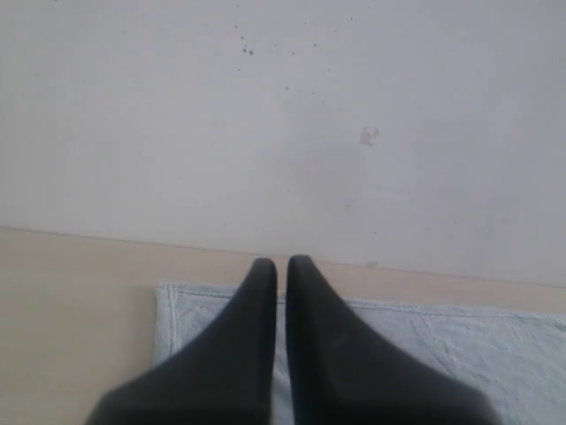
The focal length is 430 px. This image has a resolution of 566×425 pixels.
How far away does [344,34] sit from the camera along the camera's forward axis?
0.637m

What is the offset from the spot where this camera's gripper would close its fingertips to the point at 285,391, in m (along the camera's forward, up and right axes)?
(0.341, -0.177, 0.002)

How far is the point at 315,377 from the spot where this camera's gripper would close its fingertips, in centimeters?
5.7

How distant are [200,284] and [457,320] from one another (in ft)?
1.299

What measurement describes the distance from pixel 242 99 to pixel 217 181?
132 millimetres

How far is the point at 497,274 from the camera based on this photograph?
0.838 metres

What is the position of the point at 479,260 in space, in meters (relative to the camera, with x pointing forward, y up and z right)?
(0.822, -0.127, 0.372)

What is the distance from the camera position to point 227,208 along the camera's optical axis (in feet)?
2.302

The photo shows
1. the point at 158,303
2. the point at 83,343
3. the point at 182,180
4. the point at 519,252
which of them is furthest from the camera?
the point at 519,252

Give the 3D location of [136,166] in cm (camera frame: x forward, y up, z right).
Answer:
(65.0, 3.9, -21.6)

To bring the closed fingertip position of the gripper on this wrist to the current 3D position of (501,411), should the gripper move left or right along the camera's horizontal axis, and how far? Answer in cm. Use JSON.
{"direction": "right", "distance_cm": 25.0}

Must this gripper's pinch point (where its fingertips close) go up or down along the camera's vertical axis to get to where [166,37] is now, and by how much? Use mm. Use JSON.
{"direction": "up", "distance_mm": 243}

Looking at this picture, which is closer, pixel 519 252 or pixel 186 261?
pixel 186 261

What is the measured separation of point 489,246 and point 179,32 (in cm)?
65.0

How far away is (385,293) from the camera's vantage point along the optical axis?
0.712 m

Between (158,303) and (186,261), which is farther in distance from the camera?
(186,261)

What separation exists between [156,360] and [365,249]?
1.400ft

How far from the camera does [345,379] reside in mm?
60

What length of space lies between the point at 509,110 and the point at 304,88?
342mm

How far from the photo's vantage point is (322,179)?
71.2cm

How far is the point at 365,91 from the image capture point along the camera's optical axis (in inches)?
26.43

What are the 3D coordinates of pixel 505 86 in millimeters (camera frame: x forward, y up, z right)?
(699, 169, 356)

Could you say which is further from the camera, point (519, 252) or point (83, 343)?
point (519, 252)

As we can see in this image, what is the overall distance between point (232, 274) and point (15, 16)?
1.477 feet

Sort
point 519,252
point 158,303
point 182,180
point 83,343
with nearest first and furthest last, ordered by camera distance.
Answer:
point 83,343
point 158,303
point 182,180
point 519,252

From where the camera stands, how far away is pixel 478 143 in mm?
731

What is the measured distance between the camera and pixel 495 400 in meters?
0.518
